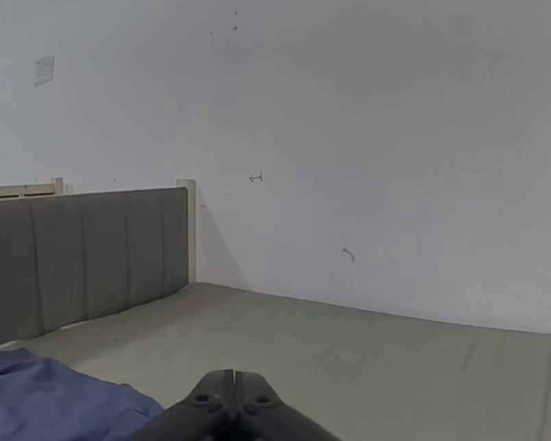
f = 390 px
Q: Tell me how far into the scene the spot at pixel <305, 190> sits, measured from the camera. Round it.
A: 49 inches.
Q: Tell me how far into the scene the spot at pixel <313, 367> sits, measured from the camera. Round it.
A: 31 inches.
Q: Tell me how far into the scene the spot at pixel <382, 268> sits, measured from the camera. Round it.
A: 45 inches.
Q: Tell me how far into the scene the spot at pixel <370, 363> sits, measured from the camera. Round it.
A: 32 inches.
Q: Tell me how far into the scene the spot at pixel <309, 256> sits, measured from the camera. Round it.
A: 49 inches.
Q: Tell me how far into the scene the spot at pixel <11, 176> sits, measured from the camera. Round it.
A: 82 inches.
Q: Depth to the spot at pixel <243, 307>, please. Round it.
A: 46 inches.
